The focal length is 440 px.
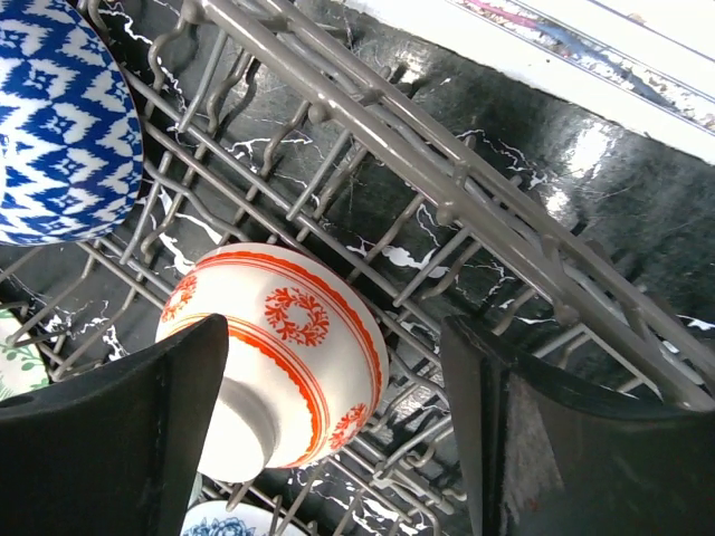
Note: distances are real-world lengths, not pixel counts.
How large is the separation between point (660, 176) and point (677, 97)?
0.026 m

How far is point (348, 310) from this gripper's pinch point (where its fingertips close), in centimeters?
3.3

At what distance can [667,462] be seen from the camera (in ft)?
0.162

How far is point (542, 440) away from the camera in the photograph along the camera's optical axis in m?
0.073

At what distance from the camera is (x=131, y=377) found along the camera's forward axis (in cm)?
8.7

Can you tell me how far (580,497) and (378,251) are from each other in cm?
13.6

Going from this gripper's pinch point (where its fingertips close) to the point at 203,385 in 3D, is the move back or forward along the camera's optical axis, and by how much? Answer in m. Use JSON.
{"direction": "back", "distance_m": 0.028}

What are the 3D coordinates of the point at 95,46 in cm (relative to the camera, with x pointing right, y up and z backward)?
(-10.2, 8.8, -16.9)

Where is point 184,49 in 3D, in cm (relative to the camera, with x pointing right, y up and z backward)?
(-7.1, 9.1, -17.9)

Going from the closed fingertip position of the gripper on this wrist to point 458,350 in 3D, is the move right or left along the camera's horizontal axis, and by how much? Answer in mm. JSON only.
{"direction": "right", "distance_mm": 37}

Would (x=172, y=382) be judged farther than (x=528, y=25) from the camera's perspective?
No

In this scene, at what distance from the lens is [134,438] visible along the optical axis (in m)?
0.082

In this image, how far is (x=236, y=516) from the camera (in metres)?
0.278

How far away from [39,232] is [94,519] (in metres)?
0.151

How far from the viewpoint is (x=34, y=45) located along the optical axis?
0.154 metres

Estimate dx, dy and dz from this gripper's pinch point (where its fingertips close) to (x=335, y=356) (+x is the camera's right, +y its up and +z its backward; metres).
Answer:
(-0.001, -0.016, -0.023)

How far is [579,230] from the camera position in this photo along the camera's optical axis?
0.548 ft

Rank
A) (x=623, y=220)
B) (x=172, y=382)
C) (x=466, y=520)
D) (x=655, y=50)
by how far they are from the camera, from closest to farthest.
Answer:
(x=172, y=382) → (x=655, y=50) → (x=623, y=220) → (x=466, y=520)

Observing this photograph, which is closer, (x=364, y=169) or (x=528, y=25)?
(x=528, y=25)

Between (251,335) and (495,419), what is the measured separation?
0.098 metres

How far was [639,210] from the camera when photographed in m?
0.158

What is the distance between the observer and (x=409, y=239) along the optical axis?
188 millimetres

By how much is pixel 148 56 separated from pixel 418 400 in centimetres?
20.1

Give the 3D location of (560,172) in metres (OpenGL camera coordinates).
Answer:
(0.074, 0.036, -0.160)

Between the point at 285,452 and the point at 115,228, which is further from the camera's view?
the point at 115,228

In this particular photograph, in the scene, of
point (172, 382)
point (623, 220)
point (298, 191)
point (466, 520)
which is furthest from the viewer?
point (466, 520)

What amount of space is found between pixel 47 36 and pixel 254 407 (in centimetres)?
15.4
